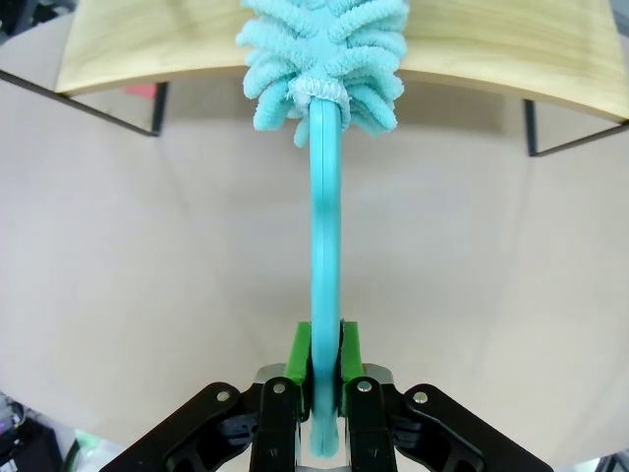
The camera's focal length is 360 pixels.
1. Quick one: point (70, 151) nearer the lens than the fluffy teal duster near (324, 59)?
no
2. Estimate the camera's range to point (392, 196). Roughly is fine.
around 33 centimetres
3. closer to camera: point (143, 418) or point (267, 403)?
point (267, 403)
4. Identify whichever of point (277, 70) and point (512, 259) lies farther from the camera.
point (512, 259)
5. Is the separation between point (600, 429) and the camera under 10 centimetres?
no
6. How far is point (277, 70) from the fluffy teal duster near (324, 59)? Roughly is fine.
around 2 centimetres
